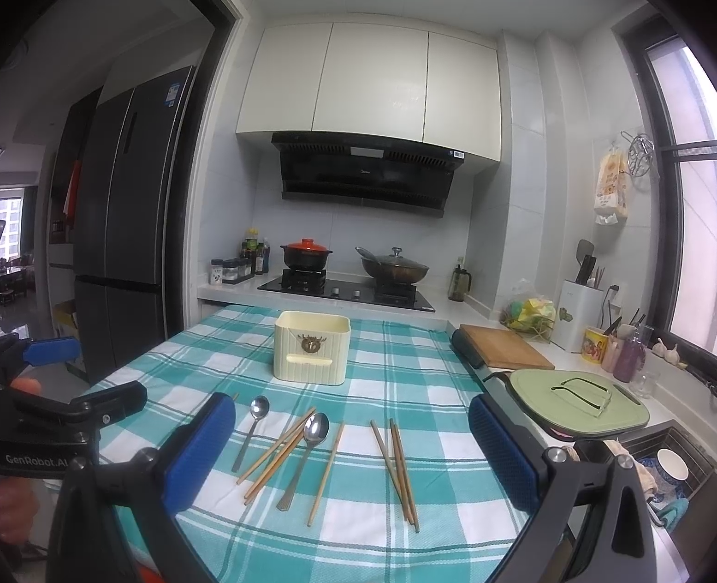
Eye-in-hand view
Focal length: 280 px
Query: If I'm looking through this camera, how far away is the cream utensil holder near column 312, row 353 in inches?
Result: Around 22.4 inches.
Query: How far is the point at column 425, row 290 from where the picture was taken in inches?
Result: Around 62.8 inches.
Query: Find which of the small spoon near column 250, row 434 and the wooden cutting board near column 502, row 346 lies farther from the camera.
Result: The wooden cutting board.
Query: Is the checked tablecloth near column 401, row 360 nearer than 70 inches to the camera or not? Reply YES or NO.
Result: YES.
Query: Please report the distance between the lens and the larger spoon near column 305, row 457. (in inches)
Result: Around 14.2 inches.
Query: From the camera's point of view, which is nearer: the point at column 269, row 164 or the point at column 352, row 120?
Result: The point at column 352, row 120.
Query: From this vantage point, how far off is the point at column 331, row 441 in inches?
Result: Around 16.0 inches.
